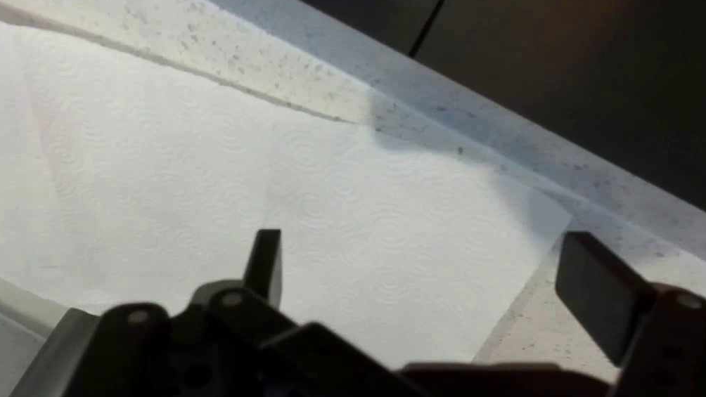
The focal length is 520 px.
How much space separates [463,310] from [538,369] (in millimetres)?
222

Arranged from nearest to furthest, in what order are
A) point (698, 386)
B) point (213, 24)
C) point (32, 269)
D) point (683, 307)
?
point (698, 386), point (683, 307), point (213, 24), point (32, 269)

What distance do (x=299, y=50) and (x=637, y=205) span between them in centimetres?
17.9

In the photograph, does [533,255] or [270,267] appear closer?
[270,267]

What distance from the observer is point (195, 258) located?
0.371m

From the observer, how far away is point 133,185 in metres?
0.333

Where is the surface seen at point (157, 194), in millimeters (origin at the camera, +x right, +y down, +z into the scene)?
(-129, -3, 333)

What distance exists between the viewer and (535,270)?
0.277 meters

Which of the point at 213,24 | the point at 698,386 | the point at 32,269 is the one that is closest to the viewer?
the point at 698,386

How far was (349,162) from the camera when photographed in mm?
274

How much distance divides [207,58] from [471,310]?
20.8cm

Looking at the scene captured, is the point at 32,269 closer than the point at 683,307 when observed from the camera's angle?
No

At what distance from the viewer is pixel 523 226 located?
0.263 m

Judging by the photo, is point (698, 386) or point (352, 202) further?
point (352, 202)

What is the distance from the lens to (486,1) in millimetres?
381

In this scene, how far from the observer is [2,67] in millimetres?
288

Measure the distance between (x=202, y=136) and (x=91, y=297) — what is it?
241mm

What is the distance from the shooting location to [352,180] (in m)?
0.281

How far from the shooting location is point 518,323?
0.324 m

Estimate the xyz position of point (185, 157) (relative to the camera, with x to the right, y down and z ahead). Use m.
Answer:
(-0.101, -0.025, 0.305)

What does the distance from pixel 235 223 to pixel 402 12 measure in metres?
0.173

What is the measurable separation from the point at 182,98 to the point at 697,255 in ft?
0.875

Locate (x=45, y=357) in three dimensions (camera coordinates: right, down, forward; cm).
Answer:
(-28.8, 14.9, 46.8)
